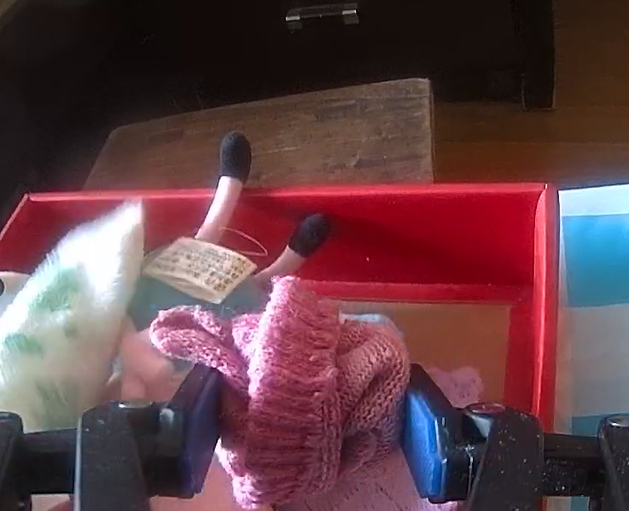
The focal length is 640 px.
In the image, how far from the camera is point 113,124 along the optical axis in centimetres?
77.2

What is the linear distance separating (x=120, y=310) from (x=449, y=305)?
15.5 centimetres

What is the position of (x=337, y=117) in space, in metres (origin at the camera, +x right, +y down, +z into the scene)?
(0.016, -0.097, 0.443)

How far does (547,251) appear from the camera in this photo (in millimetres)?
219

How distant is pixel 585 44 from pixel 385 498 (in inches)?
31.11

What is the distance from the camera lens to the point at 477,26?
66.6 cm

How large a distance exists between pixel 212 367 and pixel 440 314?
0.19 meters

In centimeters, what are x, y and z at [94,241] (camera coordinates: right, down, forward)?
(-8.0, -0.5, 22.2)

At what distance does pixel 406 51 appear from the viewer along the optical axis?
0.72 m

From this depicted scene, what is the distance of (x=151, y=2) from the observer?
0.75 meters

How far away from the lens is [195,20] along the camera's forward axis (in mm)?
755

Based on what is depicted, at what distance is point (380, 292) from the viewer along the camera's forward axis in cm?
30.9

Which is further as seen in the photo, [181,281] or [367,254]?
[367,254]

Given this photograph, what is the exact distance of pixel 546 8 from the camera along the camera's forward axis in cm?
62.6

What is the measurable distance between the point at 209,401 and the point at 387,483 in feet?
0.38

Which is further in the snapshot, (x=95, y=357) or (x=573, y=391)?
(x=573, y=391)

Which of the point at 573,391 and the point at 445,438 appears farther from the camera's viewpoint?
the point at 573,391
